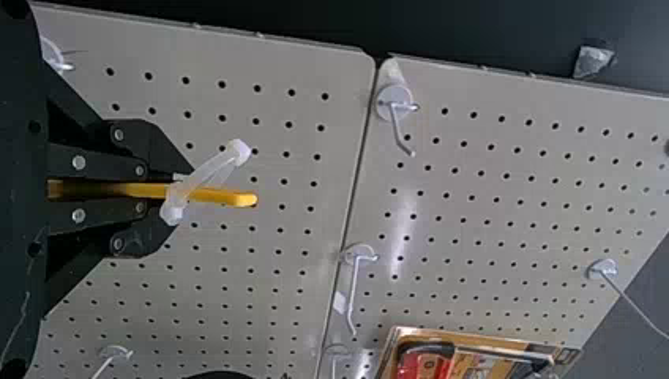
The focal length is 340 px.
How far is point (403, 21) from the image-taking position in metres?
0.299

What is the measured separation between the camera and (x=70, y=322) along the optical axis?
0.399 metres

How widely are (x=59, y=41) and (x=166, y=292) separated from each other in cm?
26.7

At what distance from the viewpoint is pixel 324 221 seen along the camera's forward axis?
1.186ft

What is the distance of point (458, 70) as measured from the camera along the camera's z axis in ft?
0.977

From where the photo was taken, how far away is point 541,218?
0.386 meters

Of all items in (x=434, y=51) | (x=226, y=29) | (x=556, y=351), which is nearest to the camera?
(x=226, y=29)

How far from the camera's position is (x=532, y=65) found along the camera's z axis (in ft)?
1.071

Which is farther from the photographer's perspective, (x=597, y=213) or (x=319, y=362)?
(x=319, y=362)

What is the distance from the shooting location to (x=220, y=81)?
0.284 meters

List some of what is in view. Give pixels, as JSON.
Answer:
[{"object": "yellow handle", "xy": [224, 196]}]

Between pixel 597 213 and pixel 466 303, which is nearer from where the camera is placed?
pixel 597 213

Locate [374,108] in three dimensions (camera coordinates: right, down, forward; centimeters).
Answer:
(3.6, -7.2, 30.6)

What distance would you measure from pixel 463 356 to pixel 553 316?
0.144m

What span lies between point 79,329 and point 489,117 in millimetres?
516

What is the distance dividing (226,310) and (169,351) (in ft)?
0.352

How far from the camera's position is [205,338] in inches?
16.98

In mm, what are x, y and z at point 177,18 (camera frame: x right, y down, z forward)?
(-132, -143, 284)
